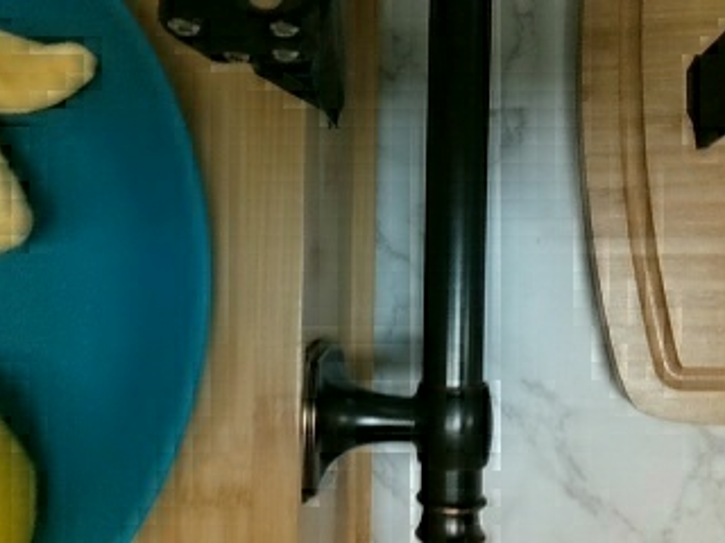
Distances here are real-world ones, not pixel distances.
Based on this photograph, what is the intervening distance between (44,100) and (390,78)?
0.168 meters

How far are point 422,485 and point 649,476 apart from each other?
0.130 m

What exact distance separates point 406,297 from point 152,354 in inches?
6.08

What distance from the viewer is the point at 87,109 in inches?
8.21

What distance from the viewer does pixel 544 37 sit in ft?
1.035

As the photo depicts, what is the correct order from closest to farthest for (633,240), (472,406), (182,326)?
(182,326)
(472,406)
(633,240)

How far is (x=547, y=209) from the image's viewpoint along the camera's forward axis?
0.318 m

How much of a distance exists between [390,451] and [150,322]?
16.7 cm

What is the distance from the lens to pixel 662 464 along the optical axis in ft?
1.023

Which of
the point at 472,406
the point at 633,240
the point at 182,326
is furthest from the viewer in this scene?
the point at 633,240

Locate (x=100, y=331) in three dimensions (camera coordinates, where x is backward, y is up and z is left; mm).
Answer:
(-212, -18, 79)

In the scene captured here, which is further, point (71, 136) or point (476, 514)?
point (476, 514)

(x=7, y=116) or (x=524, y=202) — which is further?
(x=524, y=202)

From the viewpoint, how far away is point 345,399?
0.778 ft

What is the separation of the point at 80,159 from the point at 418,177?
0.161 m

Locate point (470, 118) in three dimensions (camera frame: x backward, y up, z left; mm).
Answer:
(-238, 52, -37)

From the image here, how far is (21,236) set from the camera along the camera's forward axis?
0.195 m

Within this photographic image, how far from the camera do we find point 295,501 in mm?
206

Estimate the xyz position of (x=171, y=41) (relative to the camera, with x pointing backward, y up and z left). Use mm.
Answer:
(-209, 68, 57)

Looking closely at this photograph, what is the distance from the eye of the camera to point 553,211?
0.317m

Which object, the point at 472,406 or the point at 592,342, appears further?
the point at 592,342

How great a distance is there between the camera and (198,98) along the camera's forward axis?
8.19 inches

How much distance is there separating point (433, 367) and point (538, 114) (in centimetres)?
14.1
